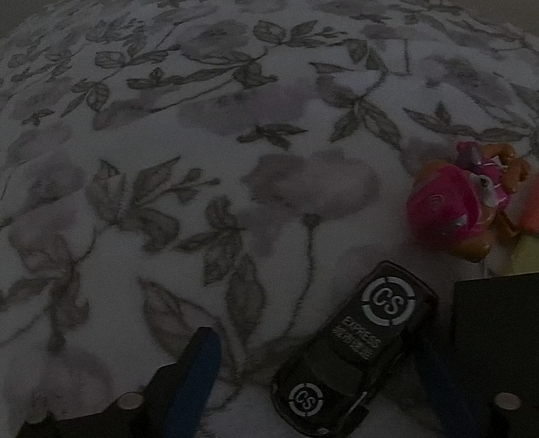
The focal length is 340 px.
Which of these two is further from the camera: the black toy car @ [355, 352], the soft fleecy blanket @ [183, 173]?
The soft fleecy blanket
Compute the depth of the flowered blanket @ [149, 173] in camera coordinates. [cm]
18 centimeters
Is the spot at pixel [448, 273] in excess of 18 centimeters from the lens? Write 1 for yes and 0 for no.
0
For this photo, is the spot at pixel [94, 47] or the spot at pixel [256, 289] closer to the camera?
The spot at pixel [256, 289]
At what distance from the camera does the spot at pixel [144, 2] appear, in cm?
34 centimeters
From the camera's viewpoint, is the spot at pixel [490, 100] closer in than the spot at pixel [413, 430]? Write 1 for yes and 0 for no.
0
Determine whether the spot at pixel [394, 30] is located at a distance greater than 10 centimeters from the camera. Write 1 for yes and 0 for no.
1
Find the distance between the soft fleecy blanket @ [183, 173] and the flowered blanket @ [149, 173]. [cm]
2 centimeters
